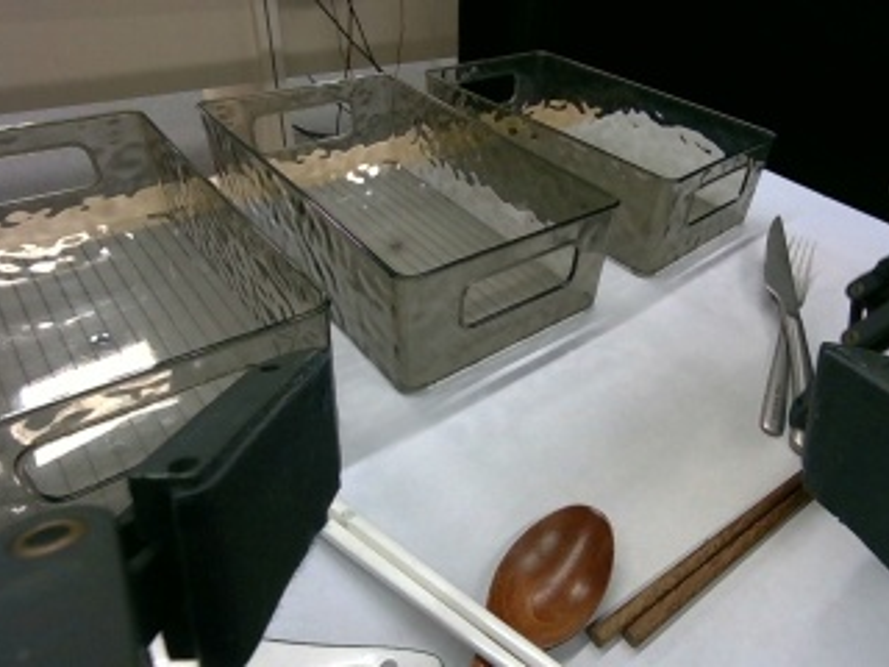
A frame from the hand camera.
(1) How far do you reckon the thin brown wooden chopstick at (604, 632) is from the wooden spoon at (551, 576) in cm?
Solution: 3.0cm
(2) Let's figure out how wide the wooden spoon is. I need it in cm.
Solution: 3.8cm
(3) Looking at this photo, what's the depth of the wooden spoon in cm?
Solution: 23.3cm
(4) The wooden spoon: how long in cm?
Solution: 5.7cm
